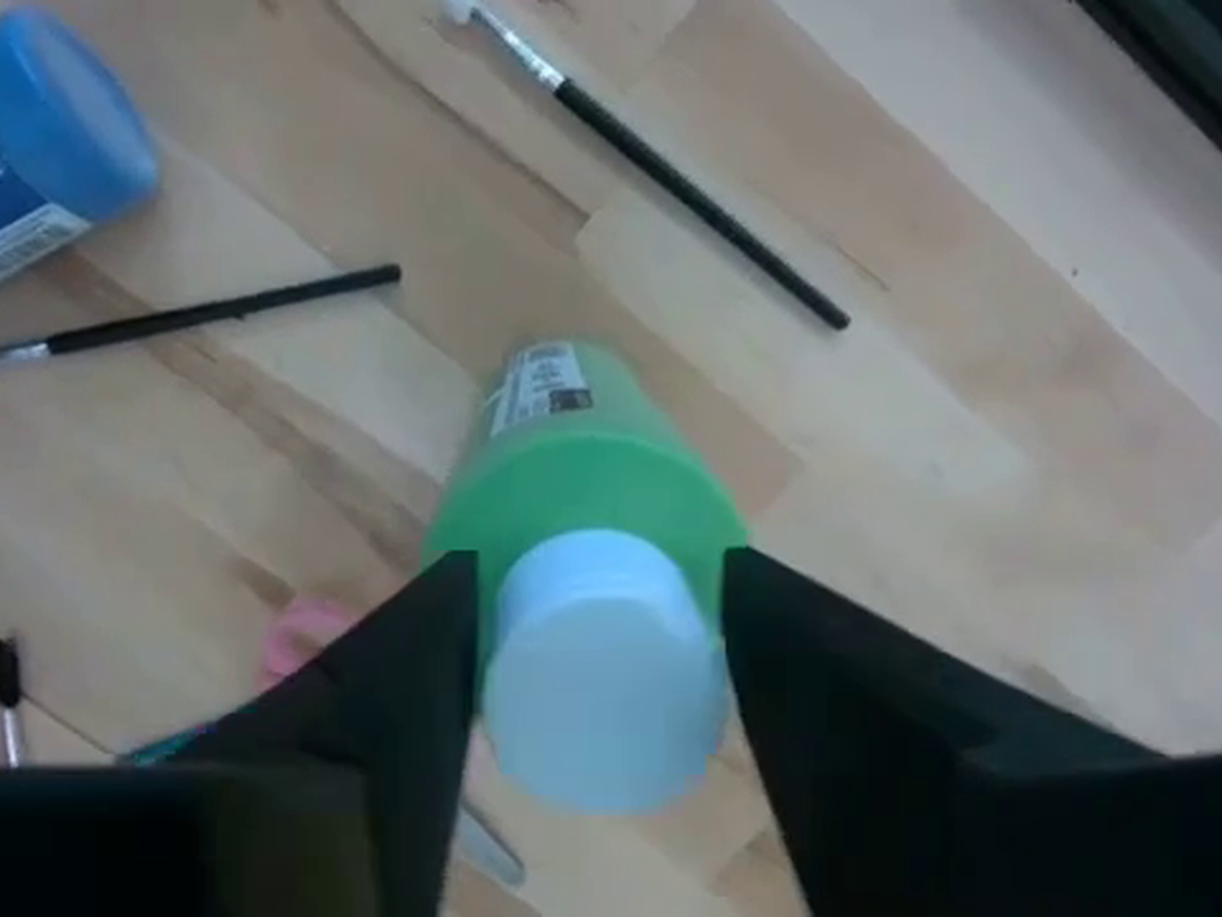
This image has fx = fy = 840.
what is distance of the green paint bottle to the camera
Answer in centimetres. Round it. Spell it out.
eleven centimetres
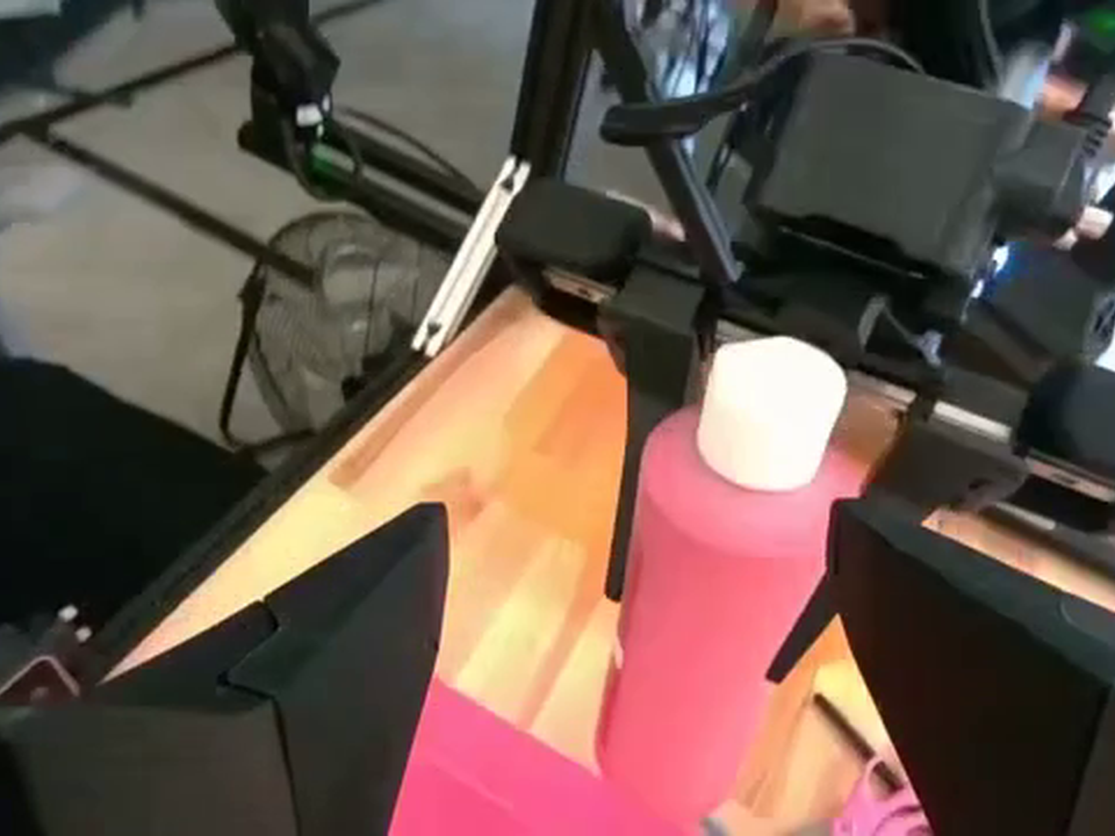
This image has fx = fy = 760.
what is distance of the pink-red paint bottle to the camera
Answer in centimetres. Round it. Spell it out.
fifteen centimetres
